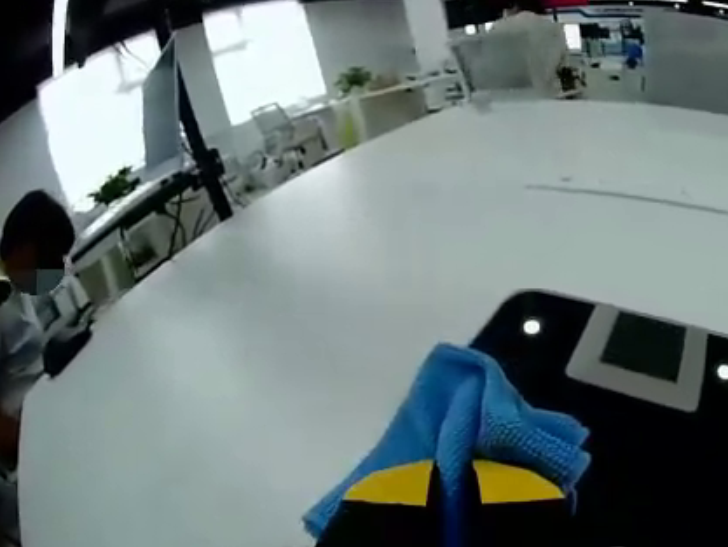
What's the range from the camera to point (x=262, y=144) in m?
4.517
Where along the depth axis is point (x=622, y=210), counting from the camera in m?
0.245
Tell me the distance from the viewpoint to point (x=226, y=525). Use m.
0.133
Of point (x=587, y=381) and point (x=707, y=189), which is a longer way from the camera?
point (x=707, y=189)
